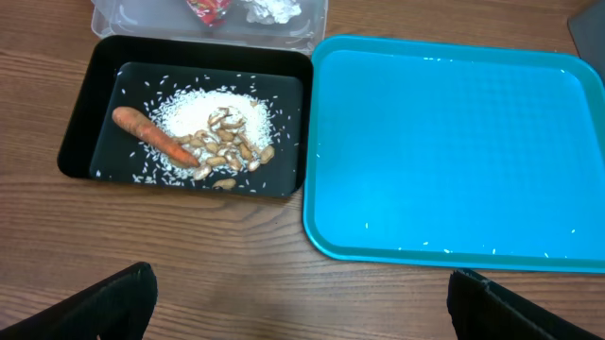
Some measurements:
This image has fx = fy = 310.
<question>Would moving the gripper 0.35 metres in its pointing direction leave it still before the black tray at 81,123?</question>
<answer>No.</answer>
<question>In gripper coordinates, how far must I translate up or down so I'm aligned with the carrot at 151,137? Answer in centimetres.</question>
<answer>down by 5.0</answer>
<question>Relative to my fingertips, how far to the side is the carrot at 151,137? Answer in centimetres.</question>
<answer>left by 17.7</answer>
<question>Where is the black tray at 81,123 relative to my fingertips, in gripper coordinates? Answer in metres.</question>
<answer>left by 0.254, down by 0.032, forward by 0.266</answer>
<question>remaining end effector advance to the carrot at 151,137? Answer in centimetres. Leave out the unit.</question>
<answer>26.6</answer>
